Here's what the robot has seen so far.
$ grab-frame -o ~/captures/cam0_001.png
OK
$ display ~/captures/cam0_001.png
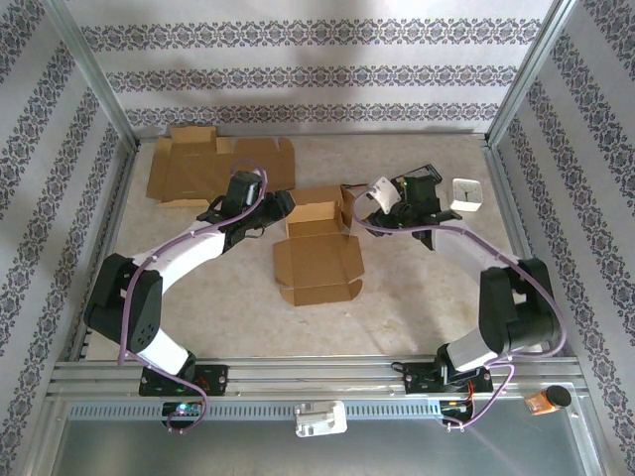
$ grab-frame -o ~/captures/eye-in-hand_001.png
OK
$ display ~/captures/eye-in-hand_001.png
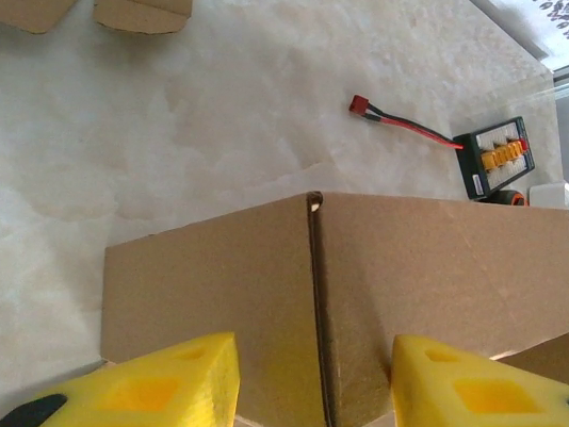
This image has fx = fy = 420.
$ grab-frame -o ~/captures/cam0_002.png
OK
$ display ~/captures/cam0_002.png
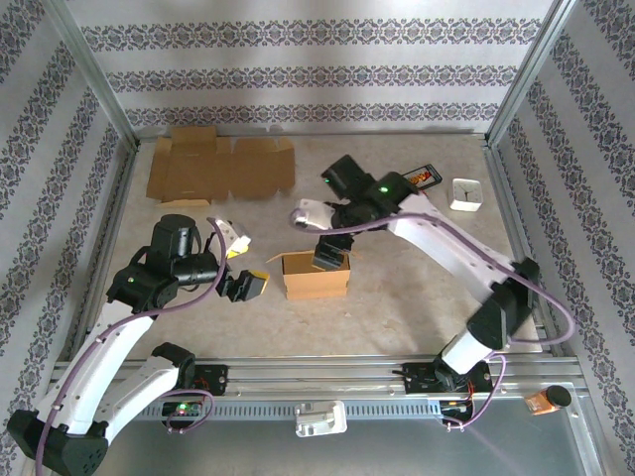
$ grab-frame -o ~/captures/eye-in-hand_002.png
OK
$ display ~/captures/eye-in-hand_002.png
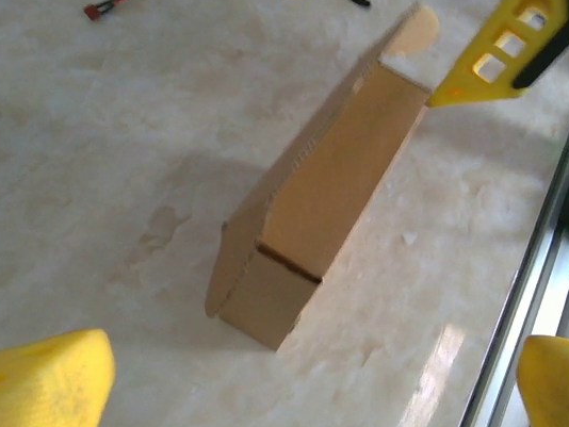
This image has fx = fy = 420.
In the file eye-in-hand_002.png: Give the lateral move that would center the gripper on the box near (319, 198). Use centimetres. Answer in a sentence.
With respect to the gripper tips, the lateral displacement of the box near (319, 198) is 0.2 centimeters to the right.
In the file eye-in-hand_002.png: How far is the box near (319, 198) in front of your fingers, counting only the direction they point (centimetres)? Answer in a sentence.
Only counting the approach direction, the box near (319, 198) is forward of the fingertip plane by 11.3 centimeters.
